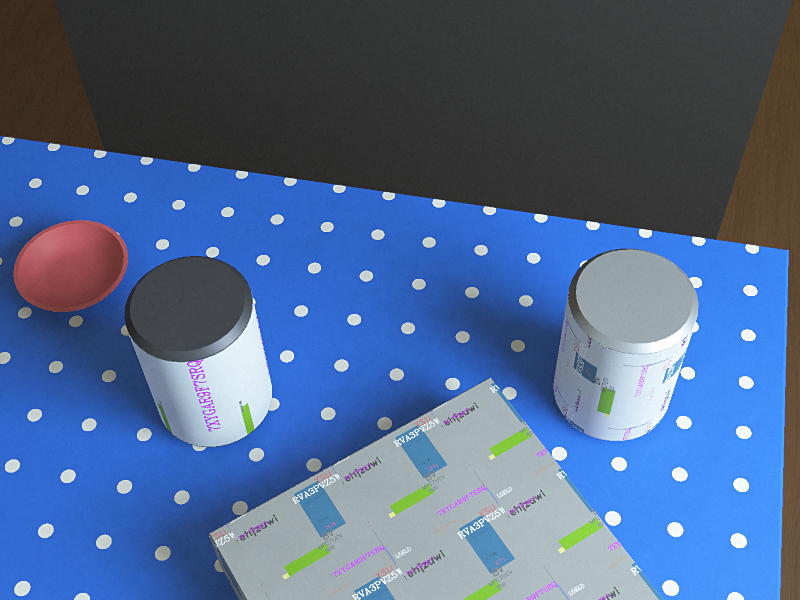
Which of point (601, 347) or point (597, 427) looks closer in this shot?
point (601, 347)

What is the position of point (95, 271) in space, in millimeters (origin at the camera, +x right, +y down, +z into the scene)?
(-213, -20, 824)

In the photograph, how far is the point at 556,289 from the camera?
81.1 centimetres

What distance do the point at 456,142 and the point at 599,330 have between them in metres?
0.668

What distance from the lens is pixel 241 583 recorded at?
0.644m

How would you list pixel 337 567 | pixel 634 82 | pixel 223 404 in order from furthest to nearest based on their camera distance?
pixel 634 82, pixel 223 404, pixel 337 567

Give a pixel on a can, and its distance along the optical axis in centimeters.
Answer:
(623,342), 65.5 centimeters

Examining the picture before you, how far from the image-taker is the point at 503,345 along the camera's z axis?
786mm

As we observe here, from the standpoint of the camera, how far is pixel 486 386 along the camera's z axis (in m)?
0.712

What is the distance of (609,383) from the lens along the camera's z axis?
2.249 ft

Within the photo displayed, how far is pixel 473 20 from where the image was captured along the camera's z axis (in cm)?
115.1

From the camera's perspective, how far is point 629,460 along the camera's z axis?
0.735 meters

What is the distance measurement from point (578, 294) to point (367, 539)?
18.3cm

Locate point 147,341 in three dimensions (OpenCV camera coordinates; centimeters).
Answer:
(-14.2, 2.3, 66.2)

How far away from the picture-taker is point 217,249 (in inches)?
33.00

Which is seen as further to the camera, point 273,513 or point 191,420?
point 191,420

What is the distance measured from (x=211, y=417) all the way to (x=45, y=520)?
0.121 metres

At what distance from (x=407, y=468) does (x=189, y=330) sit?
14.8cm
